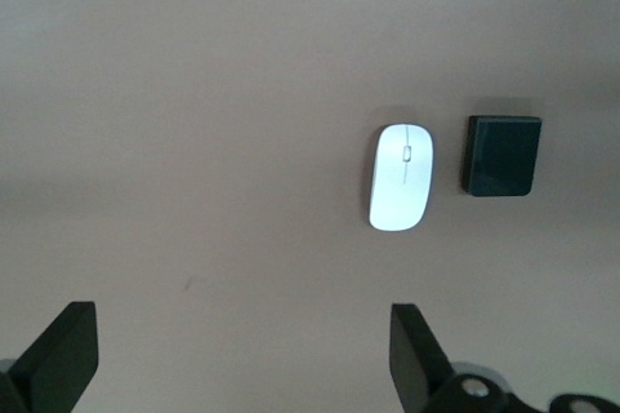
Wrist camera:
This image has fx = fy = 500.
A gripper sweeps horizontally across the image from the left edge to the right edge. Which does it pass first, the phone at column 500, row 158 or the mouse at column 401, row 176?
the mouse
If a robot misplaced the mouse at column 401, row 176 onto the phone at column 500, row 158's location, which direction in the image fixes it, right or left?
left
